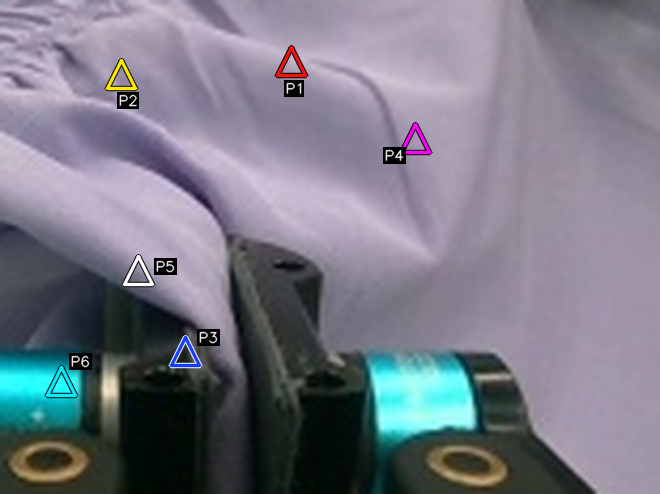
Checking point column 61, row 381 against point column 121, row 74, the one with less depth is point column 61, row 381.
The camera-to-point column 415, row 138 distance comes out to 5.4 inches.
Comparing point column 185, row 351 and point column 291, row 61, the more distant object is point column 291, row 61.
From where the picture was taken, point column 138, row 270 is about 3.6 inches away.
